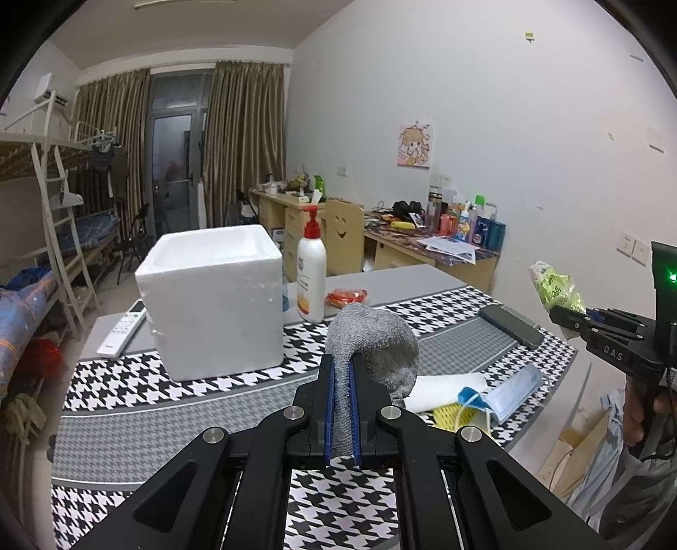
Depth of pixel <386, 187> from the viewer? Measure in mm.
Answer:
Approximately 1817 mm.
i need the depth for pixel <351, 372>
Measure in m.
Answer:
Approximately 0.107 m.
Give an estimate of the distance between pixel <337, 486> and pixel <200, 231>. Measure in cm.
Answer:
Approximately 40.5 cm.
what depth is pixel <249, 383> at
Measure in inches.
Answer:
Approximately 12.4 in.
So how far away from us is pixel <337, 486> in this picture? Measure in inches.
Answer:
Approximately 7.9 in.
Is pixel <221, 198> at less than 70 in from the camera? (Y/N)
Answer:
N.
